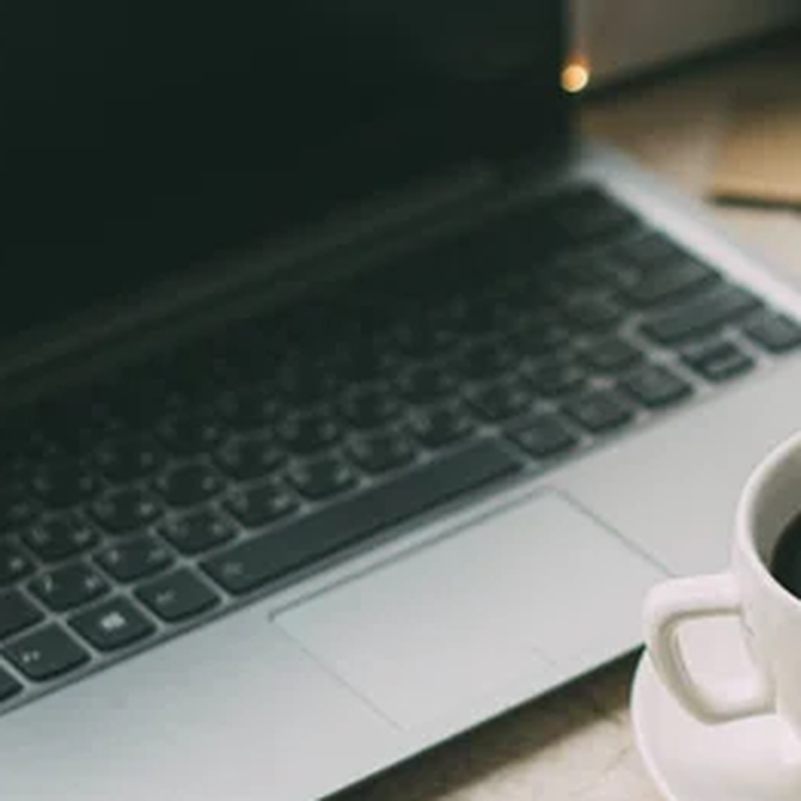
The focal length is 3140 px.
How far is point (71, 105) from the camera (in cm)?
83.2
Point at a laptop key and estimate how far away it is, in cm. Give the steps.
Location: (356, 518)
Edges: (209, 576), (509, 454)
Apparent span = √((509 − 209)² + (576 − 454)²) = 324 px
Actual span ≈ 8.3 cm
Distance from the camera = focal length × actual span ÷ apparent span = 3140 × 8.3 ÷ 324 = 80.4 cm
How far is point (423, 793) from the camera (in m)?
0.747
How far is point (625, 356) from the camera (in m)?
0.858
